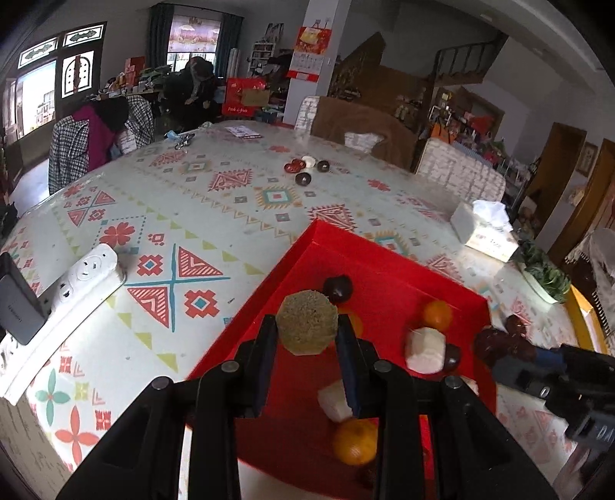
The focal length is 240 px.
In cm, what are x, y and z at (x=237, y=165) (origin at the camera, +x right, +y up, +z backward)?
(-13.3, 18.3, -42.0)

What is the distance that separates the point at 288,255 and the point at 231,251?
7.3 cm

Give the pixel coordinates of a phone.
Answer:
[17, 304]

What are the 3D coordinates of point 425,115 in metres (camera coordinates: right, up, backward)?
(1.443, 1.736, -2.212)

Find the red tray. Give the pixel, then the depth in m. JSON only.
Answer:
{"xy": [384, 255], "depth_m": 0.254}

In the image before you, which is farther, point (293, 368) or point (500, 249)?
point (500, 249)

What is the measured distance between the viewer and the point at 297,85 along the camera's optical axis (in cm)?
205.0

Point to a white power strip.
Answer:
[69, 292]

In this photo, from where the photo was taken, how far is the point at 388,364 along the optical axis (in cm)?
7.7

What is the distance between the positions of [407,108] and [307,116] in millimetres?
2956

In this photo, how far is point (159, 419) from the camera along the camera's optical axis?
0.05 m

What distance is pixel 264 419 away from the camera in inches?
5.33

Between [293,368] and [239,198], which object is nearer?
[293,368]

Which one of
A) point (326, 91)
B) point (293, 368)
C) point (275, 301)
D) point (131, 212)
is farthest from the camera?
point (326, 91)

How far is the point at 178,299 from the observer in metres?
0.19

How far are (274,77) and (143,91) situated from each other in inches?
77.55

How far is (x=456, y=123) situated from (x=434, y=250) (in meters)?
2.99

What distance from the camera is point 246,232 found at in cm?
28.0

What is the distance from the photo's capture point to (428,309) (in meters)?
0.21

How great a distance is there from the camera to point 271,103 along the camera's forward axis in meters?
2.28

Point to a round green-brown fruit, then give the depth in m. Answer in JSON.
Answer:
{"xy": [307, 322], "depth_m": 0.111}
